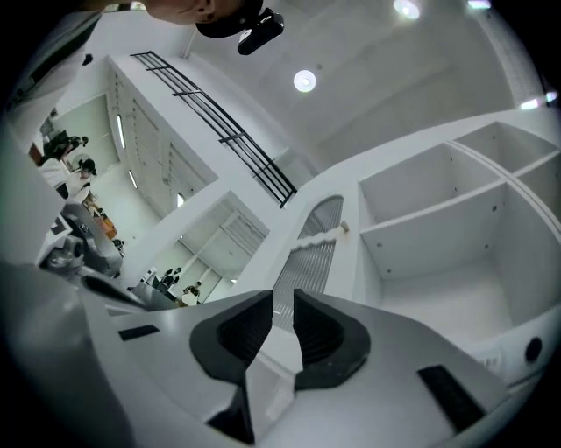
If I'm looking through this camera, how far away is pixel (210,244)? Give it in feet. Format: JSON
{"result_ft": 12.6}
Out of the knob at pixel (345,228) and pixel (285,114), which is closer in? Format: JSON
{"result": "knob at pixel (345,228)"}
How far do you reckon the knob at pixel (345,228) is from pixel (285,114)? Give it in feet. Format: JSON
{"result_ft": 14.7}
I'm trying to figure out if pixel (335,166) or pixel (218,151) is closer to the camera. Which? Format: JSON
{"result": "pixel (218,151)"}
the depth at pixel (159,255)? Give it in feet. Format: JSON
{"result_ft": 3.2}
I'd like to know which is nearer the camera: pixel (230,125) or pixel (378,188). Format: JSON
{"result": "pixel (378,188)"}
